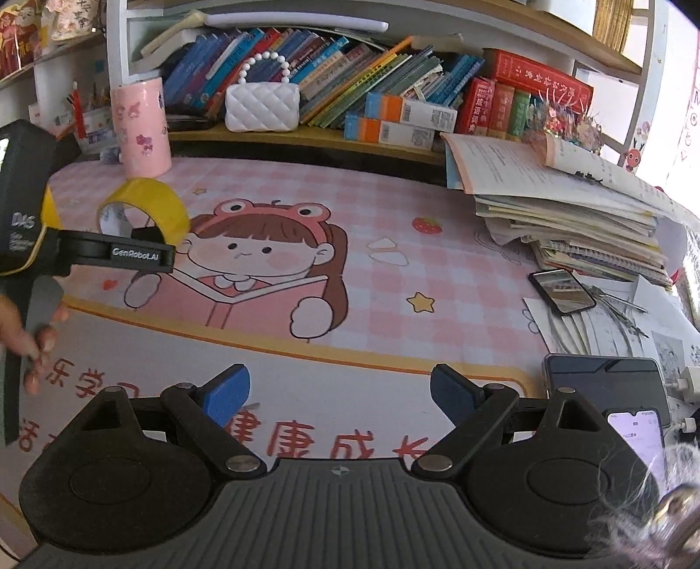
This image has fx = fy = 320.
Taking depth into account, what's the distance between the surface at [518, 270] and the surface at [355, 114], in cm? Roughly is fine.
36 cm
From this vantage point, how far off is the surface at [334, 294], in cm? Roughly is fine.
28 cm
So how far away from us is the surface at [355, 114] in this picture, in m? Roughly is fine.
0.49 m
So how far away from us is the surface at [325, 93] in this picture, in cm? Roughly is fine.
49 cm
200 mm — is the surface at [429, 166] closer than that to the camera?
Nope
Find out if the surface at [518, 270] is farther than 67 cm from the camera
Nope
